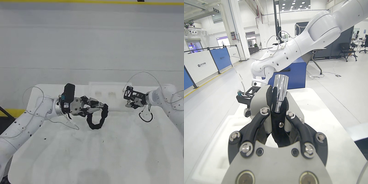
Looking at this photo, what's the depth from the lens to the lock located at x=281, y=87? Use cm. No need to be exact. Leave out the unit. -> 12
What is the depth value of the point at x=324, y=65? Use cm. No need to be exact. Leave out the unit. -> 331
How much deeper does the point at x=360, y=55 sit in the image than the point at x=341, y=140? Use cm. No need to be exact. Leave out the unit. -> 377
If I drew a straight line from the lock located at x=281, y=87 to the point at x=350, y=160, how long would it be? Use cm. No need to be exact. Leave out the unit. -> 37
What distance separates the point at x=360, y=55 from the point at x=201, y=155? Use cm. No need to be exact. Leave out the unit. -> 687
